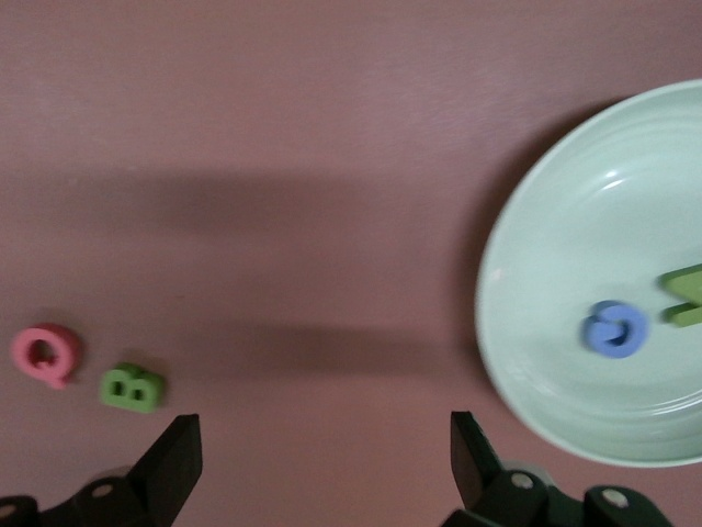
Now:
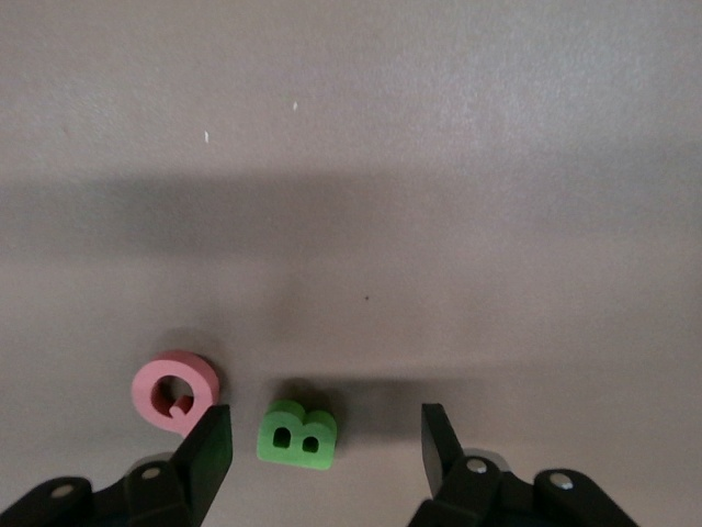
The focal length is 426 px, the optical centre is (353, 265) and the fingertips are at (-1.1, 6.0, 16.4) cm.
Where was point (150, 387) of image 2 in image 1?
[24, 346]
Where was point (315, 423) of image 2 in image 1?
[144, 379]
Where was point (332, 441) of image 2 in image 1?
[156, 393]
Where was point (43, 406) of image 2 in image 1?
out of view
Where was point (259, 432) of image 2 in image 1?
[103, 384]
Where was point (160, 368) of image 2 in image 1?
[33, 334]
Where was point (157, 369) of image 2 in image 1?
[31, 334]
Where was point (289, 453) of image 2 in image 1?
[123, 400]
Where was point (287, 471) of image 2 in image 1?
[121, 413]
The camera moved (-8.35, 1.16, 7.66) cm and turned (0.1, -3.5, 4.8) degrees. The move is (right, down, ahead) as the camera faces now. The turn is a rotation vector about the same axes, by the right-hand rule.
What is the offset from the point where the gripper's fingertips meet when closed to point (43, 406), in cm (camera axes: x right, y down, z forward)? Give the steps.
Same point in image 1: out of view, so can't triangulate
Estimated depth ≈ 17.9 cm
Right of the camera ≈ -13.2 cm
Down from the camera ≈ 6.0 cm
Offset = (right, down, depth) - fingertips = (-13.2, 6.0, 17.9) - (-1.1, 6.0, 16.4) = (-12.1, 0.0, 1.5) cm
Is that point where the fingertips would close? no
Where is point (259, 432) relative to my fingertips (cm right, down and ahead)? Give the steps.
Same point in image 1: (103, 384)
Lens distortion: small
Corrected for the turn = (103, 384) rotated by (-0.1, 3.5, -4.8) degrees = (147, 400)
Shift in x = 147 - 259 = -112 px
Pixels from centre = 147 - 353 = -206 px
Depth = (focal length × move right - pixels from centre × move ahead) / shift = (426 × (-8.35) - (-206) × 7.66) / (-112) = (-3557.1 - (-1577.96)) / (-112) = -1979.14 / (-112) = 17.7 cm
Right of the camera = (x - centre x) × depth / focal length = (259 - 353) × 17.7 / 426 = -3.9 cm
Down from the camera = (y - centre y) × depth / focal length = (432 - 265) × 17.7 / 426 = 6.9 cm
Offset = (right, down, depth) - fingertips = (-3.9, 6.9, 17.7) - (-1.1, 6.0, 16.4) = (-2.8, 0.9, 1.3) cm
Is that point where the fingertips would close? maybe
